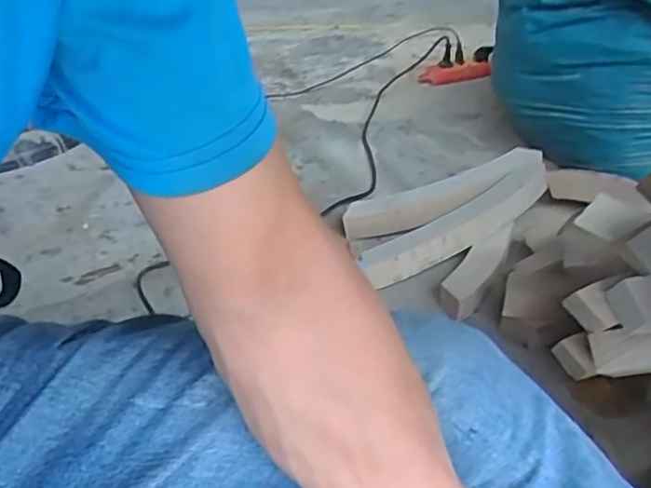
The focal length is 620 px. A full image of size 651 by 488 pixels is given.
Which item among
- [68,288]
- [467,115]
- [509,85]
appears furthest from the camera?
[467,115]

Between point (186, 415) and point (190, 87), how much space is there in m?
0.19

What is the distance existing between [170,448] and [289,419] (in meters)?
0.07

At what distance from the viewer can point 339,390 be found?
296mm

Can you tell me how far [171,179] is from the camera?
0.25 metres

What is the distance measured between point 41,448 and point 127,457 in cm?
4.4

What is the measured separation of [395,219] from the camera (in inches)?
38.46

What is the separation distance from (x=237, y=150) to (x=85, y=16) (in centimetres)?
7.3

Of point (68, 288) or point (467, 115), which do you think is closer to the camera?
point (68, 288)

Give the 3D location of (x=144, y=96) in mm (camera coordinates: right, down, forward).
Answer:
(-68, -56, 234)

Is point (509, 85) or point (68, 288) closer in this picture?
point (68, 288)

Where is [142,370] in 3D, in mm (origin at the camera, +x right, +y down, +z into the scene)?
(-107, 74, 363)

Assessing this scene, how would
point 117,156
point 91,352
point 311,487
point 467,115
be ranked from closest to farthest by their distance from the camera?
1. point 117,156
2. point 311,487
3. point 91,352
4. point 467,115

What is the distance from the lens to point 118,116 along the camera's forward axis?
9.32 inches

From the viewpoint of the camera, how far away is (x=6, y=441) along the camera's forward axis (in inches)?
12.22

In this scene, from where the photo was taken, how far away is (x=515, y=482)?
1.218 feet

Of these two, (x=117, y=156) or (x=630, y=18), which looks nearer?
(x=117, y=156)

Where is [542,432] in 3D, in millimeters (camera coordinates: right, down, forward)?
(134, 117, 384)

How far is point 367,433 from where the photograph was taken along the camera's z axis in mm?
307

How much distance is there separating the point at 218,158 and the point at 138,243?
2.492ft

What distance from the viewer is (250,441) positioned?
34.7 centimetres

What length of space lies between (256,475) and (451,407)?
0.12 metres

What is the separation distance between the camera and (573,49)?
1.02 m
